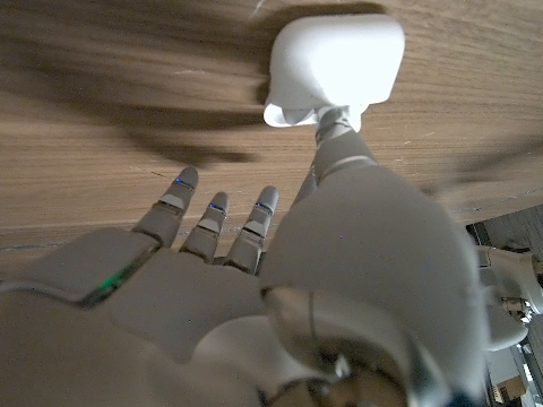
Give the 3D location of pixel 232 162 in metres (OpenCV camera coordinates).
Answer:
(-0.034, -0.032, 0.212)

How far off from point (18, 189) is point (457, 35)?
1.017 ft

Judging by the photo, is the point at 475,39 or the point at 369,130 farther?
the point at 369,130

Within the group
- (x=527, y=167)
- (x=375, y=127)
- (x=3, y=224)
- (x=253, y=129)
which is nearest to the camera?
(x=253, y=129)

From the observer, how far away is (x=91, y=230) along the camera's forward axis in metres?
0.296

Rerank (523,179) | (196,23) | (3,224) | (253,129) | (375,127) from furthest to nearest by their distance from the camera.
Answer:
1. (523,179)
2. (3,224)
3. (375,127)
4. (253,129)
5. (196,23)

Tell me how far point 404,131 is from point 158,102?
0.629ft

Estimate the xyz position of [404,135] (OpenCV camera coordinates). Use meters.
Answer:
(0.112, -0.053, 0.227)

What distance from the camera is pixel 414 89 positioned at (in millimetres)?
174

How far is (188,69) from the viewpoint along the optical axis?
123 millimetres

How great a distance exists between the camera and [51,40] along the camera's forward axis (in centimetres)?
9.7

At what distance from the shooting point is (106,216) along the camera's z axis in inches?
10.49

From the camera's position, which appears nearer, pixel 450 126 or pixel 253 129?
pixel 253 129

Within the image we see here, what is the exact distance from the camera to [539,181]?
466mm

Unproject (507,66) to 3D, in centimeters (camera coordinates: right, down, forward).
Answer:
(14.4, -7.8, 17.1)

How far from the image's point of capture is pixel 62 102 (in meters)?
0.123

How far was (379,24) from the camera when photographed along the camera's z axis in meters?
0.114

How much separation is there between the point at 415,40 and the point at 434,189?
0.317 m

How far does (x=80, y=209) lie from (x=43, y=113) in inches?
5.58

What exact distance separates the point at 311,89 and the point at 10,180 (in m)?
0.223

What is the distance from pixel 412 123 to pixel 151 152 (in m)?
0.202

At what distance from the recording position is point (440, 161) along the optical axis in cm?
29.6
